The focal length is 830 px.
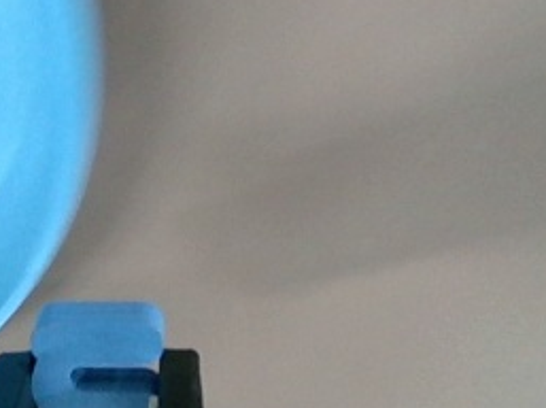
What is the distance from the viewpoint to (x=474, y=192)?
21.4cm

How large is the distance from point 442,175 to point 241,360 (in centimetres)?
7.4

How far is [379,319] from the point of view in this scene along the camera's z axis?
0.756ft

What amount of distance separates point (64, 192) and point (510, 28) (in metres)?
0.11

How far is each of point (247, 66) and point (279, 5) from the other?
0.02 meters

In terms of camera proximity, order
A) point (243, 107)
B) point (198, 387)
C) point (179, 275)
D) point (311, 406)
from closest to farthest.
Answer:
point (198, 387) → point (243, 107) → point (179, 275) → point (311, 406)

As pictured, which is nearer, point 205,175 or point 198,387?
point 198,387

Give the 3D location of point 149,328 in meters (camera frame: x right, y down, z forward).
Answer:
(-0.023, 0.023, 0.155)

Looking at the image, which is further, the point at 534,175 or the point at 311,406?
the point at 311,406

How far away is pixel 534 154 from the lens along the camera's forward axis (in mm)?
211

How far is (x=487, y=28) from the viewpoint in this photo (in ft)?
0.64

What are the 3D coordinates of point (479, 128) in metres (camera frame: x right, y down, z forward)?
(0.049, -0.019, 0.206)

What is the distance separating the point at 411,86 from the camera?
7.82 inches

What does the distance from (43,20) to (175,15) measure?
0.108 feet

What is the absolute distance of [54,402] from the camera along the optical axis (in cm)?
14.8

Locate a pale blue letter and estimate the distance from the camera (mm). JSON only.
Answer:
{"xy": [100, 402], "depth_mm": 148}

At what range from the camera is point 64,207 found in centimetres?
17.0

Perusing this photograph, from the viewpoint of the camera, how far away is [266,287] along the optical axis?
0.22 meters
